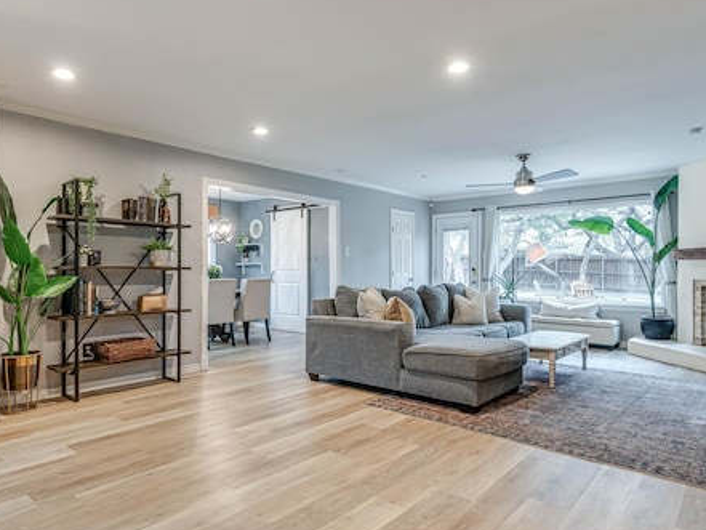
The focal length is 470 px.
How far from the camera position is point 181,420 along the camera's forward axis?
3.52 meters

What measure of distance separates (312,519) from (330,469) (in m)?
0.55

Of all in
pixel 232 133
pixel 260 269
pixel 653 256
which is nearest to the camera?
pixel 232 133

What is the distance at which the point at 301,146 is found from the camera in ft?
17.9

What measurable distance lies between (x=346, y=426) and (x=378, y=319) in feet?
4.65

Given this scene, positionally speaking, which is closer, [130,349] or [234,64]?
[234,64]

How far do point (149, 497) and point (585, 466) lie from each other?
243 centimetres

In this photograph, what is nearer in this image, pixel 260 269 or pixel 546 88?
pixel 546 88

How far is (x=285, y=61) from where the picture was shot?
323cm

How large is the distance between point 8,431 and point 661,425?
15.5 ft

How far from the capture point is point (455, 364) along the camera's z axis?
12.7 ft

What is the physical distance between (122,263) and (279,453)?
281cm

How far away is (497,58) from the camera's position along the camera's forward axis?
324cm

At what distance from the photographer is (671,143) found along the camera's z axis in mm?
5453

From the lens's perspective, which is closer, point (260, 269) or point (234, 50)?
point (234, 50)

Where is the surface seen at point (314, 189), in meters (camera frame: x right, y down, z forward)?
(-0.57, -1.08, 6.90)

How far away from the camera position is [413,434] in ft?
10.8

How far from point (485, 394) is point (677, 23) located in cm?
272

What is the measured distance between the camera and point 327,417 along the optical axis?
3.67 metres

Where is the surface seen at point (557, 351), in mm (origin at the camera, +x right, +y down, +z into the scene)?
(1948, 834, 4651)

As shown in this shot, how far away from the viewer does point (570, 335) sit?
5.38 metres

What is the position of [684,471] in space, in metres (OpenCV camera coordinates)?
(1.85, 1.16, 2.75)

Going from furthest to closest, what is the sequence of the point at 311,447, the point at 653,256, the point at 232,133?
the point at 653,256, the point at 232,133, the point at 311,447
